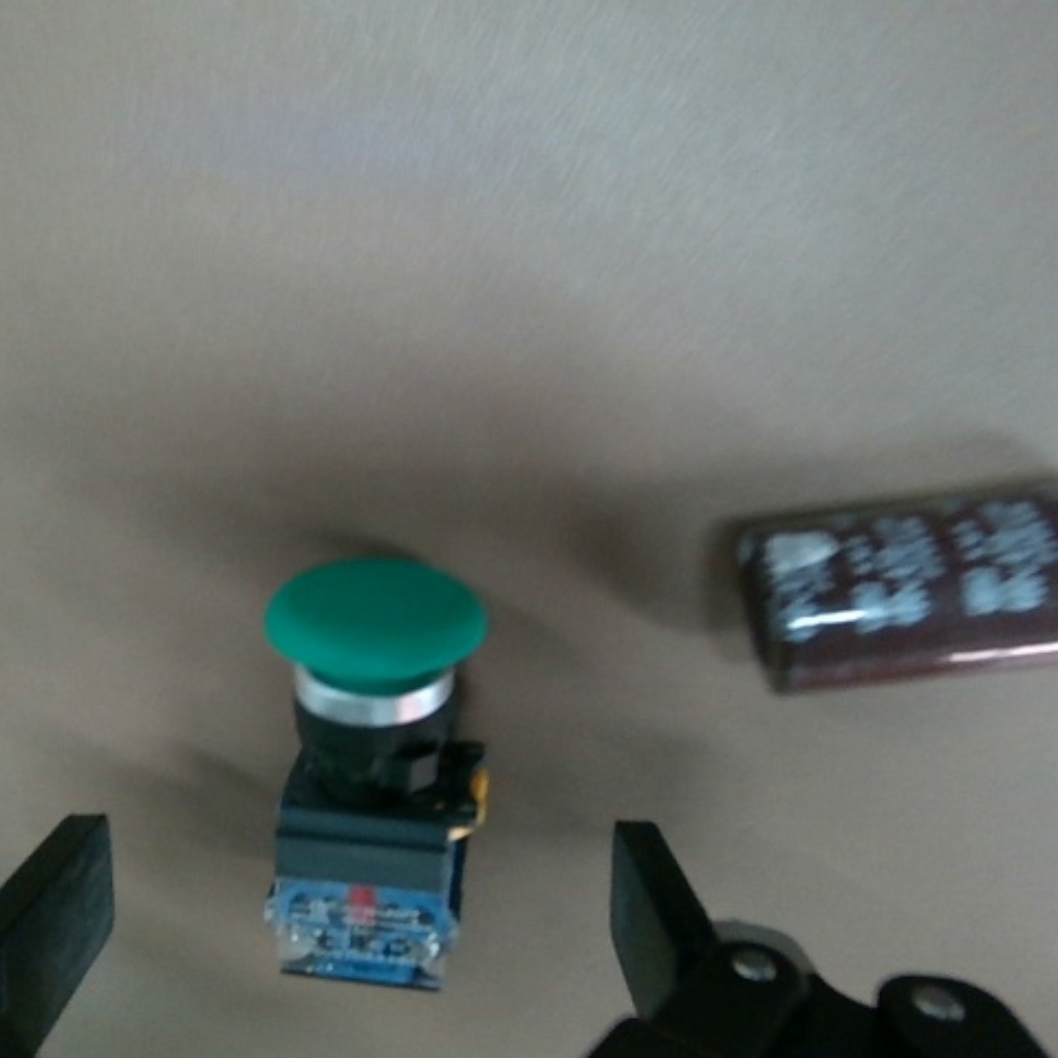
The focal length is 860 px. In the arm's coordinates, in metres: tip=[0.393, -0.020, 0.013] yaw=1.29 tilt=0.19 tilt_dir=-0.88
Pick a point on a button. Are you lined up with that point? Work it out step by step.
Button: at (375, 761)
Spot straight below the gripper: (370, 842)
Gap right in the image ≈ 0.003 m
Gap up in the image ≈ 0.023 m
Image right, in the arm's axes = (cos(yaw), sin(yaw)) = (cos(1.29), sin(1.29)) = (0.277, 0.961)
Image up, in the arm's axes = (-sin(yaw), cos(yaw)) = (-0.961, 0.277)
Move = gap right × image right + gap up × image up = 0.003 × (0.277, 0.961) + 0.023 × (-0.961, 0.277) = (-0.021, 0.009) m
Goal = tip + move = (0.393, -0.020) + (-0.021, 0.009) = (0.372, -0.011) m
Length of the move = √((-0.021)² + 0.009²) = 0.023 m
Lined up (within 0.02 m)? 0.023 ≥ 0.02, so no
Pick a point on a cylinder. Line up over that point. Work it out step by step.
Cylinder: at (940, 587)
Spot straight below the gripper: (370, 842)
Gap right in the image ≈ 0.090 m
Gap up in the image ≈ 0.058 m
Image right, in the arm's axes = (cos(yaw), sin(yaw)) = (cos(1.29), sin(1.29)) = (0.277, 0.961)
Image up, in the arm's axes = (-sin(yaw), cos(yaw)) = (-0.961, 0.277)
Move = gap right × image right + gap up × image up = 0.090 × (0.277, 0.961) + 0.058 × (-0.961, 0.277) = (-0.031, 0.103) m
Goal = tip + move = (0.393, -0.020) + (-0.031, 0.103) = (0.362, 0.083) m
Length of the move = √((-0.031)² + 0.103²) = 0.108 m
Lined up before the move (within 0.02 m)? 0.108 ≥ 0.02, so no
